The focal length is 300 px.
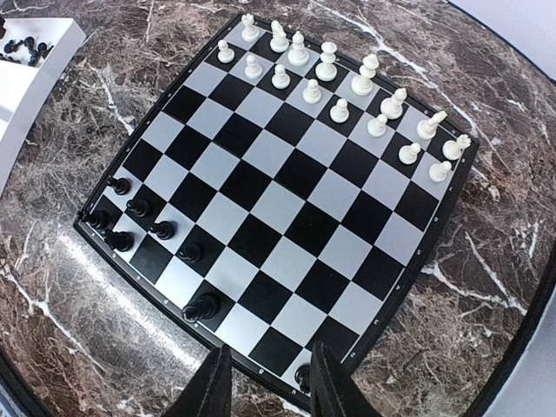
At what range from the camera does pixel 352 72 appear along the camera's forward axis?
24.8cm

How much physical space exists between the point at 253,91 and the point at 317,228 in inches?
5.20

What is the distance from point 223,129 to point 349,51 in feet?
0.512

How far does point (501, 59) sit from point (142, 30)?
44.8 centimetres

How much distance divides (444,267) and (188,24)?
0.372 metres

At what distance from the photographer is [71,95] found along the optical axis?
0.294 metres

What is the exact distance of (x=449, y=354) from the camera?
21.4cm

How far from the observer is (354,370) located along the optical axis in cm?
20.5

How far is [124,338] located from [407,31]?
1.432ft

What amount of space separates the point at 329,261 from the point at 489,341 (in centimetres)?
18.5

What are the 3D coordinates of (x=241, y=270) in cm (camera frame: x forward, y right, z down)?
(22.5, -2.2, 4.7)

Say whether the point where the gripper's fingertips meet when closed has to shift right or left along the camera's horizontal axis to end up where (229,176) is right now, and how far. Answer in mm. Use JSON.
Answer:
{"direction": "left", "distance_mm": 33}

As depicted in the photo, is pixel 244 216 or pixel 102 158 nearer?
pixel 244 216

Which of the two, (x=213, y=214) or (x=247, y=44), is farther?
(x=247, y=44)

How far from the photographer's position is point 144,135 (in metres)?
0.254

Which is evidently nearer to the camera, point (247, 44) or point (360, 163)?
point (360, 163)

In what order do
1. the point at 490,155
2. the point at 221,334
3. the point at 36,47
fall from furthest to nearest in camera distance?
the point at 36,47 > the point at 490,155 > the point at 221,334

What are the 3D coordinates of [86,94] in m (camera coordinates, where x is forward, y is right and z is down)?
(0.291, -0.219, -0.137)

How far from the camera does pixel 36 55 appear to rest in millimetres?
307

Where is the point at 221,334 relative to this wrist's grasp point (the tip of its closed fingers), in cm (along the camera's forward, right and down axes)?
(12.5, -3.9, 4.6)

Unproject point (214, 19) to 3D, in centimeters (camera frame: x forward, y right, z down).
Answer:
(29.3, -6.4, -21.9)

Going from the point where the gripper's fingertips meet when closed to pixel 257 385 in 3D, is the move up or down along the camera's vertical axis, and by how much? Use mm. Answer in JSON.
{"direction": "down", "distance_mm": 98}

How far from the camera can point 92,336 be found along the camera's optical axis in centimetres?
24.2

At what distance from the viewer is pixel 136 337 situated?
0.783ft

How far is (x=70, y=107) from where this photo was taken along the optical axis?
0.291 meters

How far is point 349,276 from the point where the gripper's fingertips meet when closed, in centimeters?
13.9

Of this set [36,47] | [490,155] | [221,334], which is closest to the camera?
[221,334]
